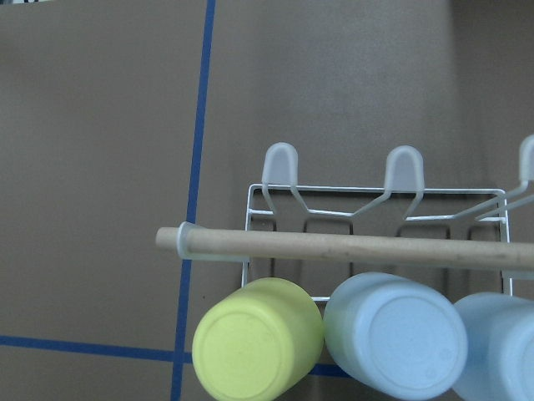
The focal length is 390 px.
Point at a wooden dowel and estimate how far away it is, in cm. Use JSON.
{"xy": [479, 255], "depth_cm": 17.7}
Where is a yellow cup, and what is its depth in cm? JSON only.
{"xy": [259, 340], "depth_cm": 20.2}
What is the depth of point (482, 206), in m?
0.346
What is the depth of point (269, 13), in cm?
42.0
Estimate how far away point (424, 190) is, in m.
0.350
